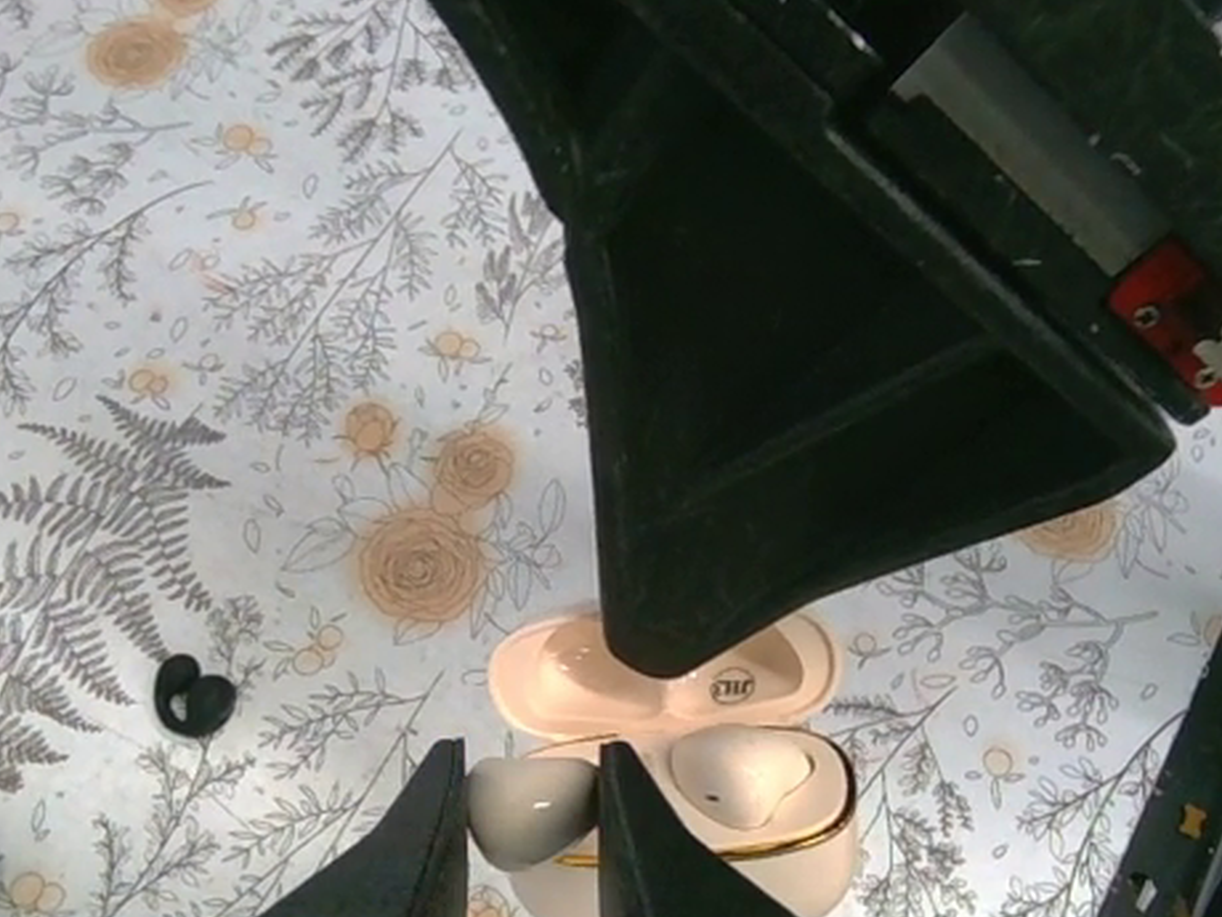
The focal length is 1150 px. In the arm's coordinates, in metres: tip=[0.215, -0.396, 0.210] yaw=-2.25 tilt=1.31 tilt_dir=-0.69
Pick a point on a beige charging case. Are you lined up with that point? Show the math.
Beige charging case: pixel (572, 695)
Going straight down, the gripper lands at: (541, 756)
Offset right in the picture ≈ 0.005 m
Offset up in the picture ≈ 0.017 m
Picture right, in the arm's axes = (cos(yaw), sin(yaw)) = (cos(-2.25), sin(-2.25)) = (-0.628, -0.778)
Picture up, in the arm's axes = (-sin(yaw), cos(yaw)) = (0.778, -0.628)
Move = offset right × picture right + offset up × picture up = 0.005 × (-0.628, -0.778) + 0.017 × (0.778, -0.628) = (0.010, -0.015) m
Goal = tip + move = (0.215, -0.396) + (0.010, -0.015) = (0.225, -0.411) m
Length of the move = √(0.010² + (-0.015)²) = 0.018 m
Lined up (within 0.02 m)? 0.018 < 0.02, so yes
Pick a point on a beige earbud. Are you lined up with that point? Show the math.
Beige earbud: pixel (745, 766)
Going straight down, the gripper lands at: (541, 756)
Offset right in the picture ≈ 0.027 m
Offset up in the picture ≈ 0.000 m
Picture right, in the arm's axes = (cos(yaw), sin(yaw)) = (cos(-2.25), sin(-2.25)) = (-0.628, -0.778)
Picture up, in the arm's axes = (-sin(yaw), cos(yaw)) = (0.778, -0.628)
Move = offset right × picture right + offset up × picture up = 0.027 × (-0.628, -0.778) + 0.000 × (0.778, -0.628) = (-0.017, -0.021) m
Goal = tip + move = (0.215, -0.396) + (-0.017, -0.021) = (0.198, -0.417) m
Length of the move = √((-0.017)² + (-0.021)²) = 0.027 m
Lined up (within 0.02 m)? 0.027 ≥ 0.02, so no
